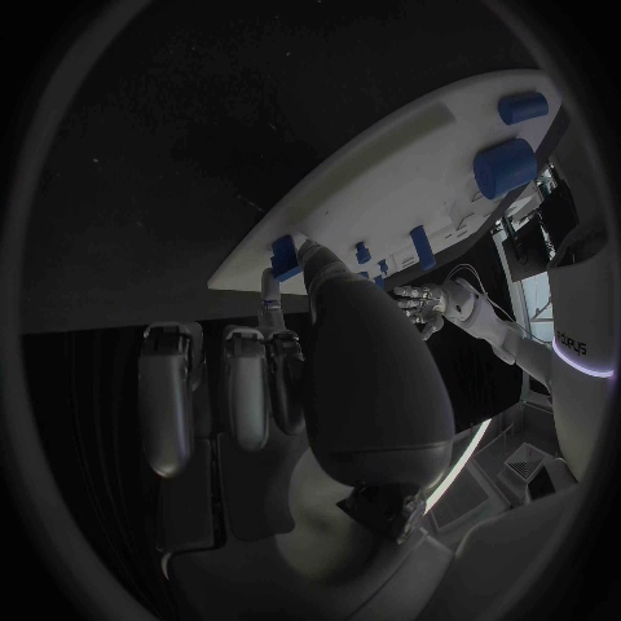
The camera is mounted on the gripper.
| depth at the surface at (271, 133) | 6.6 cm |
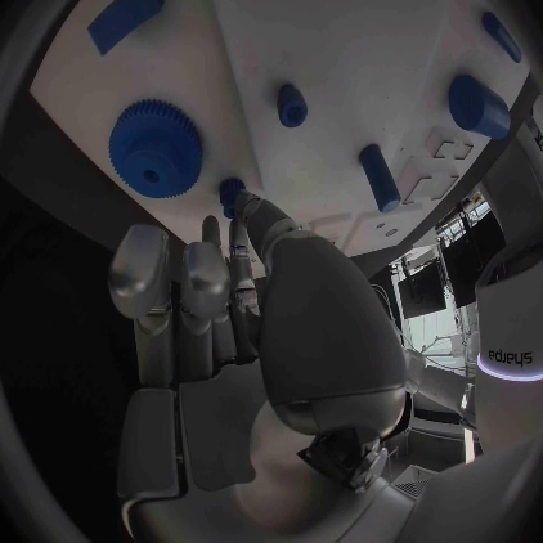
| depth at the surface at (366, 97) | 6.6 cm |
